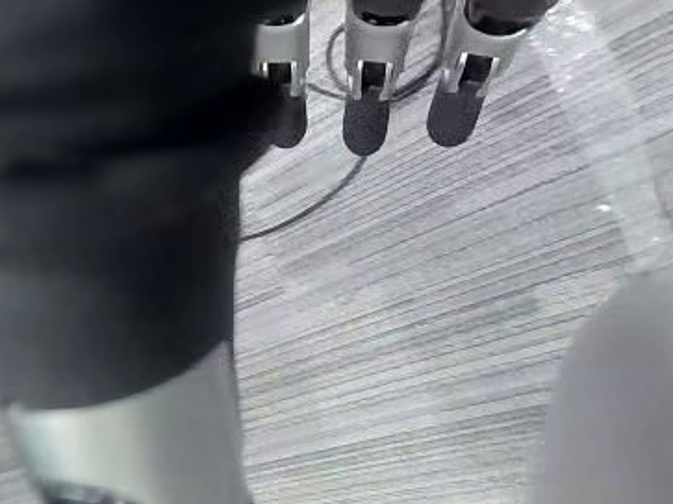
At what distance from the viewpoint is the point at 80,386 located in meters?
0.064

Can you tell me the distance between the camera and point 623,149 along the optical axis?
52.1 cm

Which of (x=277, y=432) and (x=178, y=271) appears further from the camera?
(x=277, y=432)

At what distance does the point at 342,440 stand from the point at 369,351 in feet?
0.409

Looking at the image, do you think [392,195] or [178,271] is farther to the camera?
[392,195]

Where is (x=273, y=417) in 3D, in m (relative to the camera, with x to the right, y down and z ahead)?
(-0.082, 0.215, 0.727)

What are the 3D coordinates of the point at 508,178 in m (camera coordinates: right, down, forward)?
(0.168, -0.072, 0.562)

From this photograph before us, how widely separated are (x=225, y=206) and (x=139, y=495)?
1.52 inches

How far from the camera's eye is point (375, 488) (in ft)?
2.234

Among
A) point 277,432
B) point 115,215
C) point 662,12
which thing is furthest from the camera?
point 277,432

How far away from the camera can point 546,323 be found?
1.867 ft

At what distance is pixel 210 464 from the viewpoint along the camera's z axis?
0.076 metres

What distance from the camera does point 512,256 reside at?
57.2 cm

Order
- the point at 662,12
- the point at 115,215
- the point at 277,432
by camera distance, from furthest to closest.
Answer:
the point at 277,432 > the point at 662,12 > the point at 115,215

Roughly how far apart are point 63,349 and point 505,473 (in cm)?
62.6

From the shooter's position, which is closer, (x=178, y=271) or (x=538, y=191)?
(x=178, y=271)

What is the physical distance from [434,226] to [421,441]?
24.4cm

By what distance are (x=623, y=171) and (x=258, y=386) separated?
0.480m

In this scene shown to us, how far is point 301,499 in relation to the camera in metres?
0.731

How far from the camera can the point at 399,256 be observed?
0.619 meters

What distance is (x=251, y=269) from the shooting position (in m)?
0.704

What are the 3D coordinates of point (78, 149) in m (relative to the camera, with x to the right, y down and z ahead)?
(-0.026, -0.010, 0.054)
